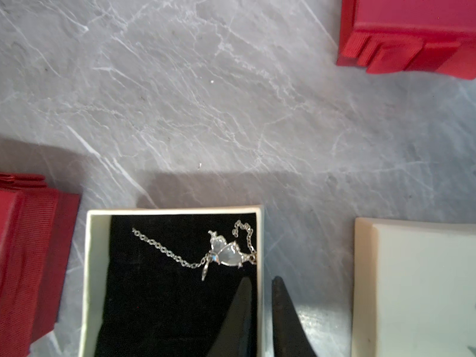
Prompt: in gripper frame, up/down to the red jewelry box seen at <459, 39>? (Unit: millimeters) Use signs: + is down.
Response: -99

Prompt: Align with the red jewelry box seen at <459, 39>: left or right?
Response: right

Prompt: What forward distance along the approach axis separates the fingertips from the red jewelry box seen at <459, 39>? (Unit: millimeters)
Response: 45

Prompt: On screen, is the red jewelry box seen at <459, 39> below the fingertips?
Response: no

